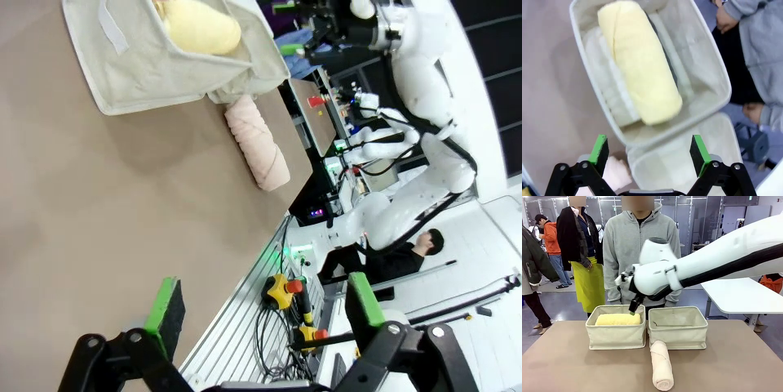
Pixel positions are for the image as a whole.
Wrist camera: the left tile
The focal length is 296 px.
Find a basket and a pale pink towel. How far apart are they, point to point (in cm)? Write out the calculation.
Basket: at (138, 65), depth ≈ 30.0 cm
Pale pink towel: at (257, 140), depth ≈ 62.4 cm
Offset across the image ≈ 13.9 cm
Depth offset = 62.4 - 30.0 = 32.4 cm
Straight-line distance = √(offset across the image² + depth offset²) = √(13.9² + 32.4²) = 35.3 cm
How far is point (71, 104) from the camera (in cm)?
29.4
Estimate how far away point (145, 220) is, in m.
0.355
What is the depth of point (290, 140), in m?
1.026
